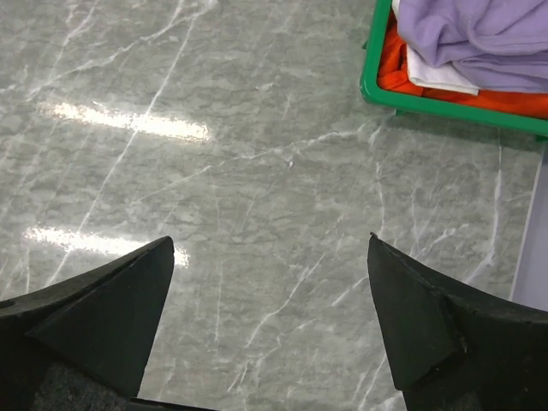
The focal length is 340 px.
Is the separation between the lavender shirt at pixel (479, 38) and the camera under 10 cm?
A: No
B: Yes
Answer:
A: No
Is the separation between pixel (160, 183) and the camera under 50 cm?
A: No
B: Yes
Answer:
B: Yes
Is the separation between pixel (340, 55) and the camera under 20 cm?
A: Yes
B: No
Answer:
B: No
